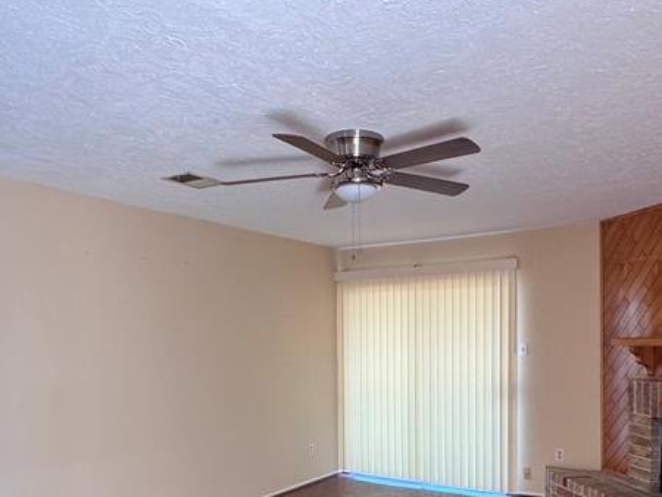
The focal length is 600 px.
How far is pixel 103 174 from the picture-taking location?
12.5 ft

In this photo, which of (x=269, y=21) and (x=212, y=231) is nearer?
(x=269, y=21)

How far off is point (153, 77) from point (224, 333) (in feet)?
10.4

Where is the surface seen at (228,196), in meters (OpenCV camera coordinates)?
(-0.68, -0.30, 4.27)

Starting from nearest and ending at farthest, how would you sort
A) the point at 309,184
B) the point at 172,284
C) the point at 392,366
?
the point at 309,184, the point at 172,284, the point at 392,366

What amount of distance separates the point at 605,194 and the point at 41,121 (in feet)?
11.4

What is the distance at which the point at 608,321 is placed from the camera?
4.91 metres

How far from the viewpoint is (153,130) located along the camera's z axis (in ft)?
9.85

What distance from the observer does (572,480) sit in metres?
4.61

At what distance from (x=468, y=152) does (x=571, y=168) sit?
1310mm

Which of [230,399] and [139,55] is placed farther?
[230,399]

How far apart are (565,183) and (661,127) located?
1013mm

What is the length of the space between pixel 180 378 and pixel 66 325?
3.40 feet

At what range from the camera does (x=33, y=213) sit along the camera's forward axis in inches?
160

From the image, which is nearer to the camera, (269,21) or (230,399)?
(269,21)

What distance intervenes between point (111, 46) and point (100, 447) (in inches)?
119

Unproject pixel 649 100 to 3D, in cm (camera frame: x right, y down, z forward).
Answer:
(135, -59, 258)

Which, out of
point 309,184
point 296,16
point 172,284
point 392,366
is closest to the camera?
point 296,16

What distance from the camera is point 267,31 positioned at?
209cm

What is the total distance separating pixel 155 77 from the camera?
2.44m

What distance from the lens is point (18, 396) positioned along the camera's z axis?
12.5ft

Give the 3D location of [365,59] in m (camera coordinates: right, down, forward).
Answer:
(0.13, -0.63, 2.25)

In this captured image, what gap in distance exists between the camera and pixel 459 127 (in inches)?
114
